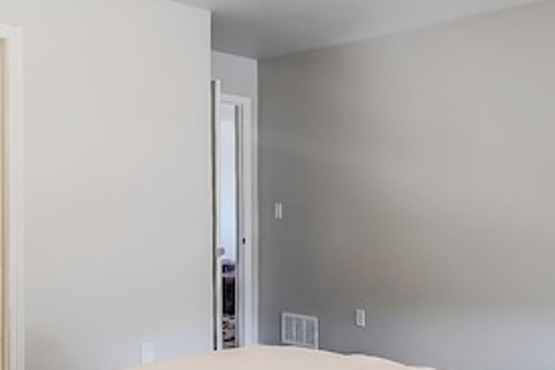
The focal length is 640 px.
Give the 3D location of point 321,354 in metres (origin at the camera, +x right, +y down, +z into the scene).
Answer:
(0.15, 0.58, 2.13)

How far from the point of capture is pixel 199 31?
4.04m

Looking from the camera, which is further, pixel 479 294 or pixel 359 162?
pixel 359 162

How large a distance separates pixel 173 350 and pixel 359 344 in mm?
1252

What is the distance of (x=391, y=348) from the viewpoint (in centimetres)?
410

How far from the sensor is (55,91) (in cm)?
354

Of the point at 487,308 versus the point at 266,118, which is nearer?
the point at 487,308

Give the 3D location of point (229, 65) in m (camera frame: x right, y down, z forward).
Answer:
(-0.31, -0.87, 5.11)

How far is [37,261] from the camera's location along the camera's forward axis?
3.41 m

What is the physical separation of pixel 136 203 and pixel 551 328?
2.40 metres

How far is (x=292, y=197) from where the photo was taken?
16.0 feet

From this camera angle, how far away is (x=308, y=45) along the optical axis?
4.70 meters

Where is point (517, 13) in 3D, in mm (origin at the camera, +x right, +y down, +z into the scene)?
(1361, -979, 3545)

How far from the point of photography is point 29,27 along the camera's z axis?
349cm

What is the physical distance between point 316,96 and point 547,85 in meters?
1.80

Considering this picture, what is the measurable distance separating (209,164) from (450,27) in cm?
169

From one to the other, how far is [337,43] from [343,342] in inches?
82.6

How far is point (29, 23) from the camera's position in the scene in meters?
3.49

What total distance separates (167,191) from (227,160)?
1.71 meters

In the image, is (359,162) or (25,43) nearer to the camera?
(25,43)

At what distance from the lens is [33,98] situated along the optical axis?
3.48 metres
